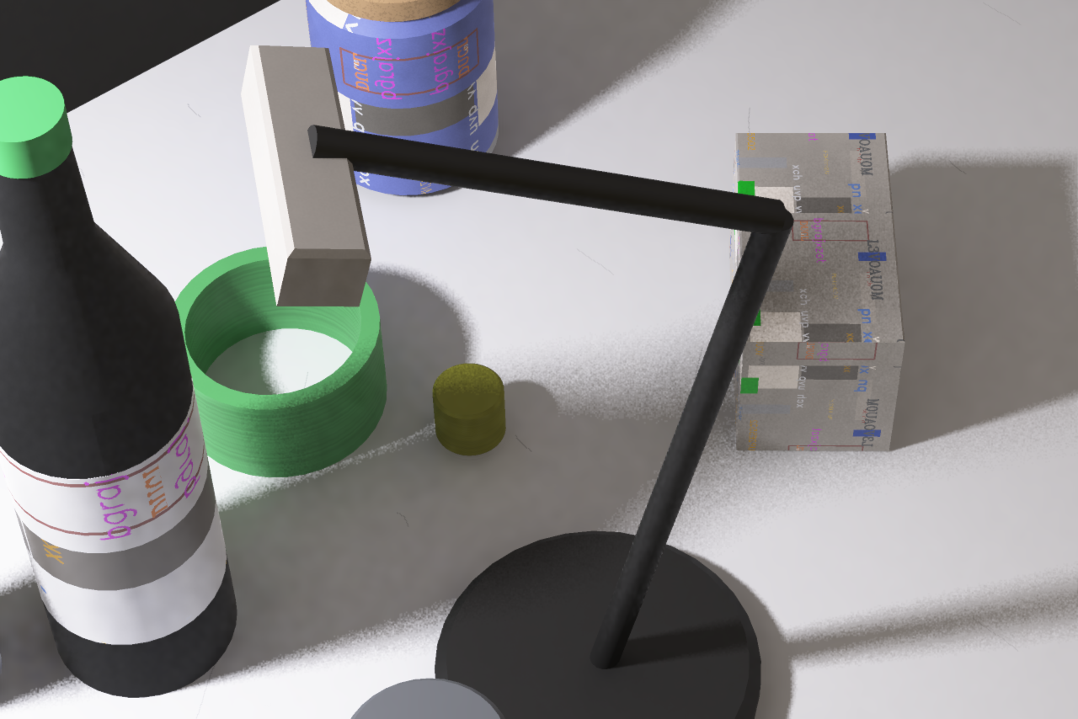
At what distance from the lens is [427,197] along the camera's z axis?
3.979 feet

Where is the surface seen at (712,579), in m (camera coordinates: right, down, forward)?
(0.071, 0.090, 1.052)

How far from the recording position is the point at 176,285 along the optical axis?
1.181 m

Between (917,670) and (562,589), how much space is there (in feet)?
0.486

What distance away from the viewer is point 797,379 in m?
1.075

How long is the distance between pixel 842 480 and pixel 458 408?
168 millimetres

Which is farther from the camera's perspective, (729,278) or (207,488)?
(729,278)

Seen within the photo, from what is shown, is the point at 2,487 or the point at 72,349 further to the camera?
the point at 2,487

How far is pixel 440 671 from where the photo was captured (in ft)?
3.378

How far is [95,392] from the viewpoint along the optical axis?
0.895 m

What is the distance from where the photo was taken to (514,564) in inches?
41.66

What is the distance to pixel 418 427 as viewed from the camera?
1.127 meters

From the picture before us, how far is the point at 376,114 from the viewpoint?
45.90 inches

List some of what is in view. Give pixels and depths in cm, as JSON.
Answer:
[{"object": "bottle", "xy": [101, 428], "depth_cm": 90.5}]

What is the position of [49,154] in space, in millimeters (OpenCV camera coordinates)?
(-159, -67, 832)

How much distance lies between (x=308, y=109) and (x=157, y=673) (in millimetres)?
330

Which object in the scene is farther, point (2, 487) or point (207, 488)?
point (2, 487)

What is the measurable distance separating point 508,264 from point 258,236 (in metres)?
0.118
